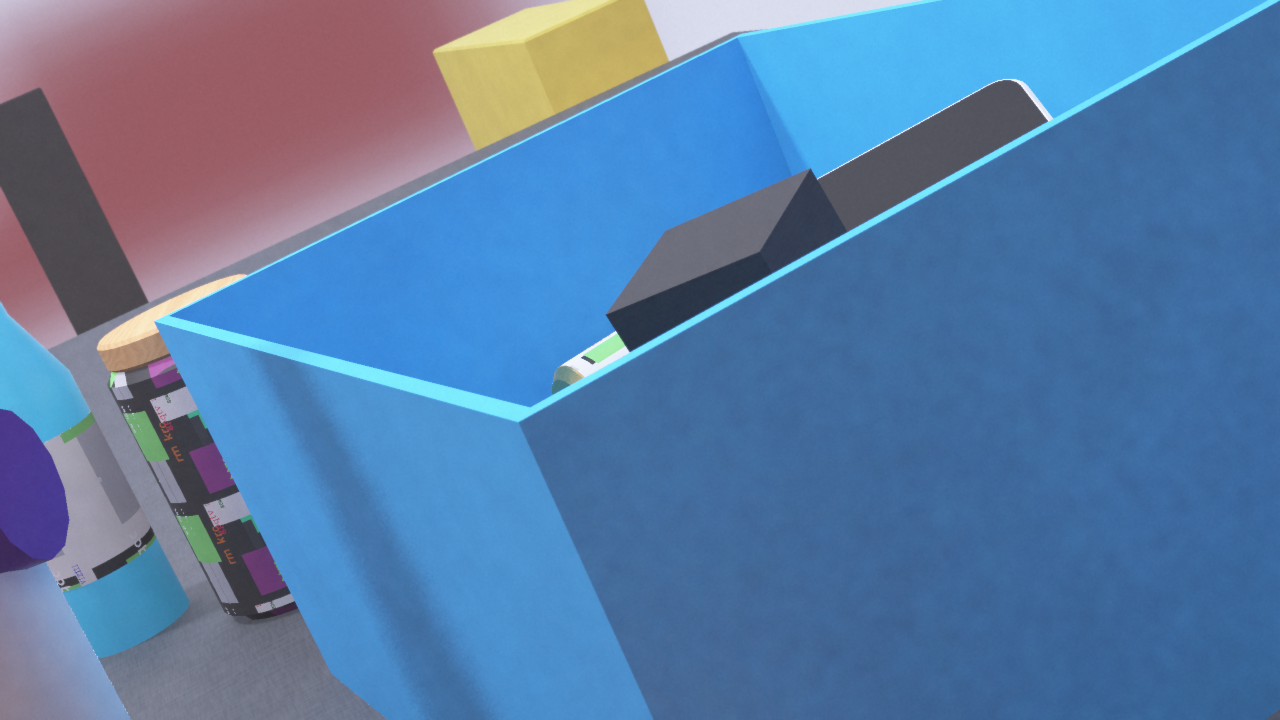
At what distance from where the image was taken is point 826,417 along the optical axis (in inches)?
16.27

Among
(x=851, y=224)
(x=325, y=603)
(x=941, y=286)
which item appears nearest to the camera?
(x=941, y=286)

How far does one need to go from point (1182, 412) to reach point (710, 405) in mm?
135

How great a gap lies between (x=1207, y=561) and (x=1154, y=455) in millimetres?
34

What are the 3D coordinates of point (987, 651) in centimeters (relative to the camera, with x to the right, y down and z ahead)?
(8.4, 7.0, 43.8)

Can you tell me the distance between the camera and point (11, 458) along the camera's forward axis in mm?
628

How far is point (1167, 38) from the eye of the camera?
599 mm

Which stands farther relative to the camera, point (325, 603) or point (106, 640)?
point (106, 640)

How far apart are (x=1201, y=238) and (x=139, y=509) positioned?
25.30 inches

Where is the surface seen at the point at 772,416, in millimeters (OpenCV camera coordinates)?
(30, 13, 407)

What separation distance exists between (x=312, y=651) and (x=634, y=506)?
0.461 metres

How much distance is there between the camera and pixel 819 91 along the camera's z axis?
0.801 meters

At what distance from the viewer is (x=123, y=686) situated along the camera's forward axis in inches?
34.64

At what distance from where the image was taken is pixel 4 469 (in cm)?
62.1

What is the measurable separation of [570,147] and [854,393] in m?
0.413

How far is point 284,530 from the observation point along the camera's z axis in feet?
2.325

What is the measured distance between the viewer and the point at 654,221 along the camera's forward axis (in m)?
0.829

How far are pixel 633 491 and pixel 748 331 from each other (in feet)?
0.145

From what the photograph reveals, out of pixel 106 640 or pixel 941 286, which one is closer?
pixel 941 286

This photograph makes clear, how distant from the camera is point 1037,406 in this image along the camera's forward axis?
1.439 ft

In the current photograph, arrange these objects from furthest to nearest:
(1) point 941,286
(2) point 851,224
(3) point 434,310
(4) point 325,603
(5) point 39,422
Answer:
(5) point 39,422, (3) point 434,310, (4) point 325,603, (2) point 851,224, (1) point 941,286

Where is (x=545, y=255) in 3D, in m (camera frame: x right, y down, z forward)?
(-0.042, -0.046, 0.807)
